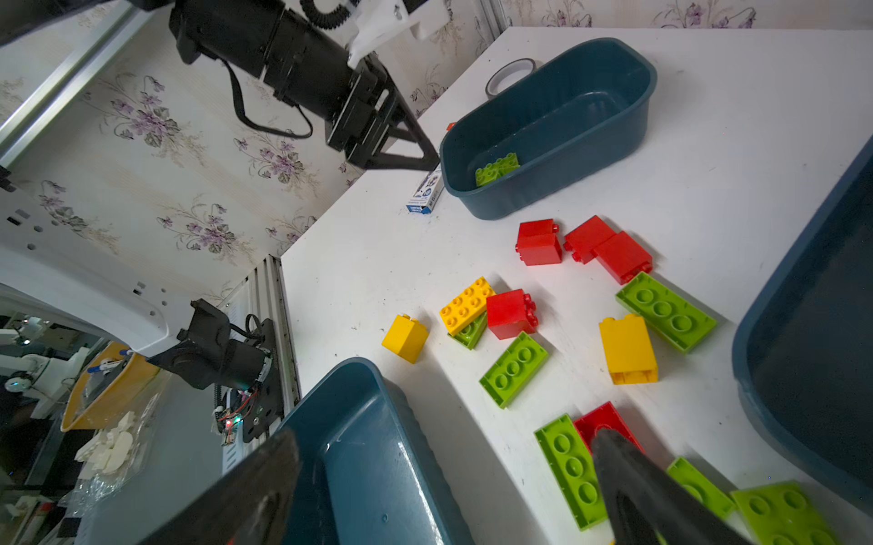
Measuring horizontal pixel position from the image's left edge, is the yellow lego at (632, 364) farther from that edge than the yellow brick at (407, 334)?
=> Yes
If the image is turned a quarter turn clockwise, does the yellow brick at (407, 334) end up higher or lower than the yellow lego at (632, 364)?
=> Higher
